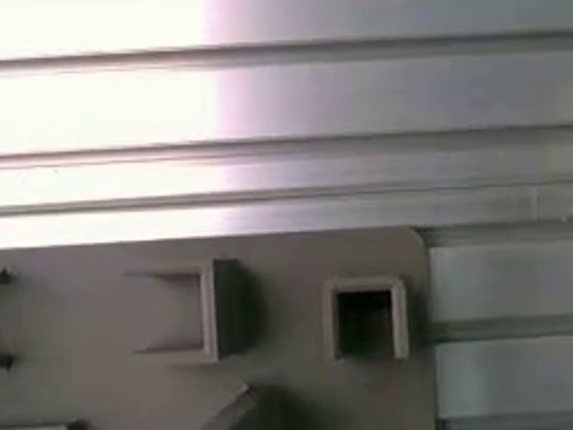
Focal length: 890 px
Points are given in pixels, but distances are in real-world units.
Straight-line distance, pixel (x=567, y=326) to pixel (x=23, y=1): 26.4 centimetres.
Pixel (x=317, y=393) has a depth from the camera of 35.9 centimetres.
The distance from the camera to pixel (x=154, y=190) is 37.8 centimetres.
The vector from pixel (x=364, y=341) to pixel (x=317, y=393) has a length of 3.0 centimetres.
Seen from the camera, pixel (x=23, y=1) lies at a depth of 38.8 centimetres.
